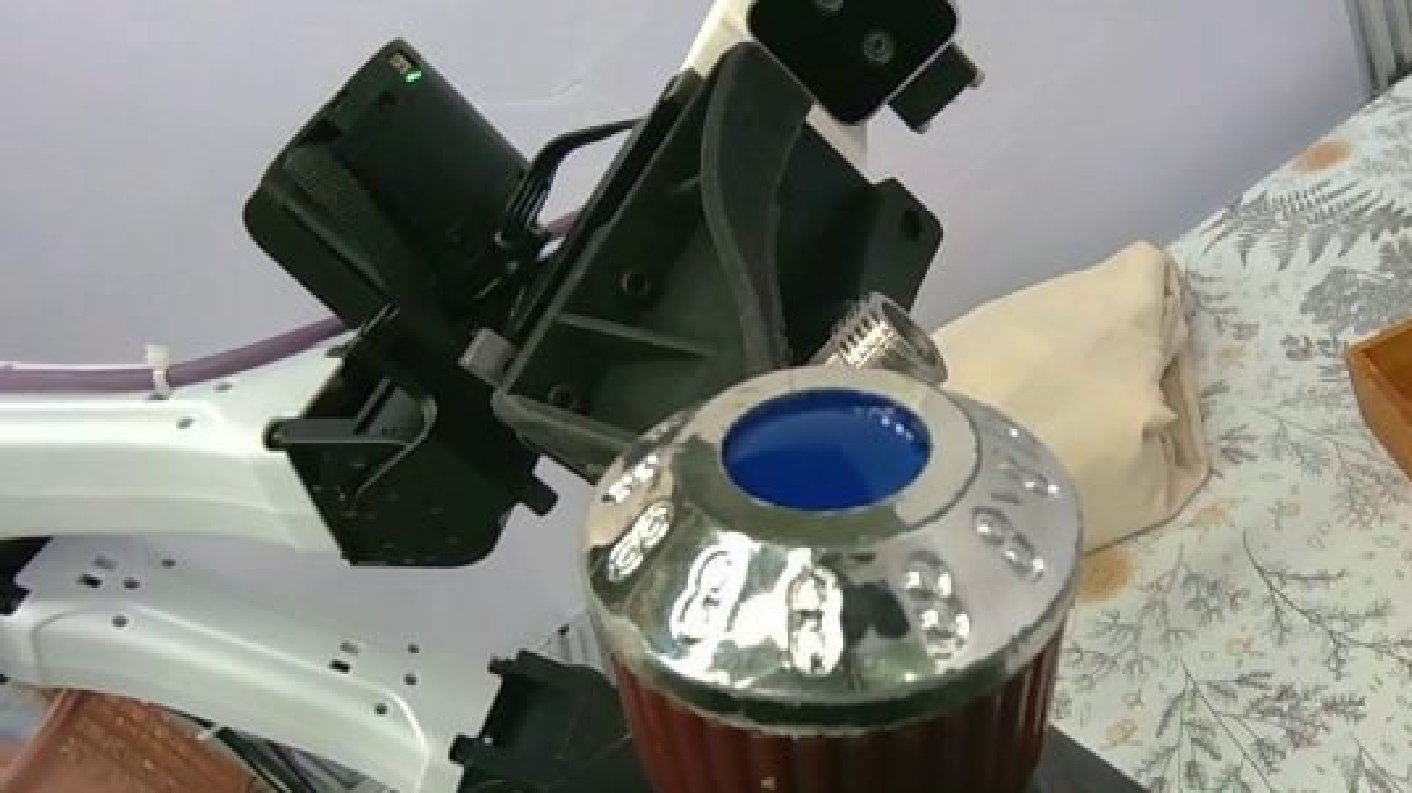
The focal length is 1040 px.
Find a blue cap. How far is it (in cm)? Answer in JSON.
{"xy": [828, 449], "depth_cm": 7.8}
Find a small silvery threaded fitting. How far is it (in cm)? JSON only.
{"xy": [875, 335], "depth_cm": 16.8}
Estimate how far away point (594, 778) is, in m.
0.095
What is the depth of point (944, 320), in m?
0.796
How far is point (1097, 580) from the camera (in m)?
0.557
